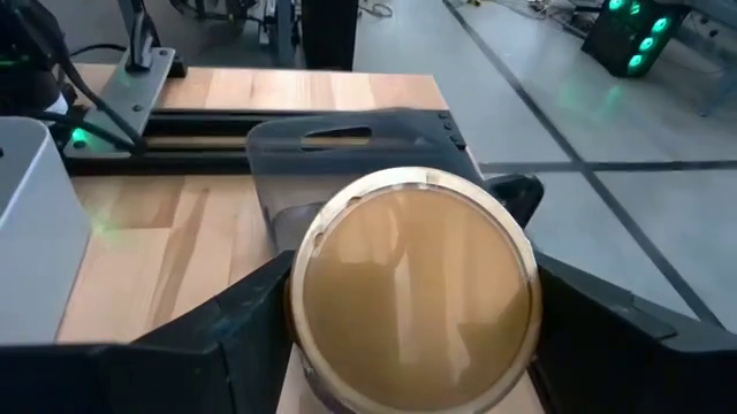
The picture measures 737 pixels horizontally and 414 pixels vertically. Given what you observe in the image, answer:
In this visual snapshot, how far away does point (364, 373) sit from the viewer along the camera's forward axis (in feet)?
0.259

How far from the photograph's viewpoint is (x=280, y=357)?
0.276 feet

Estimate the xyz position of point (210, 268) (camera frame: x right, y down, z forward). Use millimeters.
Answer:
(-116, 44, 270)

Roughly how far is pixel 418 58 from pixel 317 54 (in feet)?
2.989

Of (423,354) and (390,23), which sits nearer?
(423,354)

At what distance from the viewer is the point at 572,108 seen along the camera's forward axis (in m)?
2.354

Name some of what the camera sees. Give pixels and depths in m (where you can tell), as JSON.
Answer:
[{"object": "short round brown-topped jar", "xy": [411, 301], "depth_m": 0.083}, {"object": "dark grey tray", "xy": [344, 145]}]

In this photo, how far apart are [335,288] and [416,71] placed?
2.558m

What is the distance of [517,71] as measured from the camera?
2.629m

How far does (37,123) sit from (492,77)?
265.0 centimetres

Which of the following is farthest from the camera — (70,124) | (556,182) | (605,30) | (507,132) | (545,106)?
(605,30)

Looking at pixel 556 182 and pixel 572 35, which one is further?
pixel 572 35

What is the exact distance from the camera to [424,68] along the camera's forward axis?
250.7 centimetres

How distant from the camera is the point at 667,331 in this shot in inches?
2.46

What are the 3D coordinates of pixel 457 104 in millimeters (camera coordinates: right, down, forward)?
(523, -618, 2223)

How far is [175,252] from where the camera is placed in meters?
0.277

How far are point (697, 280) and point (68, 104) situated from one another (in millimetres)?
1969

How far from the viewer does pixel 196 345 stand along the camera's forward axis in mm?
56
